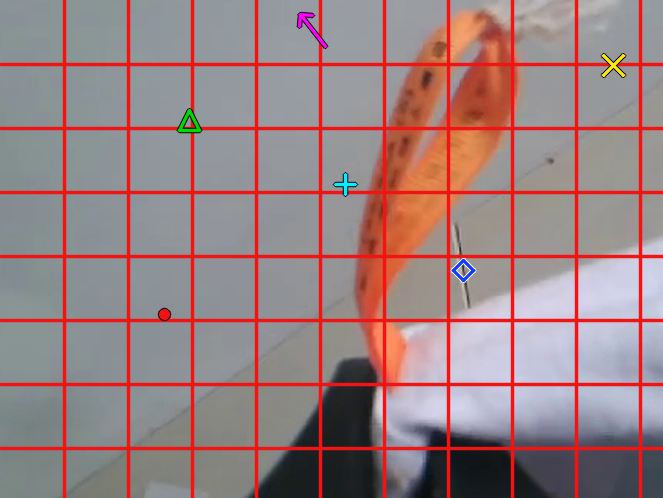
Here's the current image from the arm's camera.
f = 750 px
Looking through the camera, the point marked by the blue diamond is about 73 cm away.
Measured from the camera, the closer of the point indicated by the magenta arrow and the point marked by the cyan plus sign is the point indicated by the magenta arrow.
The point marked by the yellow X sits 62 cm from the camera.
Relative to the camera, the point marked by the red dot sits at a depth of 80 cm.
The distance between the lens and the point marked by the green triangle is 60 cm.
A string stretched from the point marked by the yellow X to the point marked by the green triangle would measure 35 cm.
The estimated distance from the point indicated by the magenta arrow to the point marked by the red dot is 38 cm.
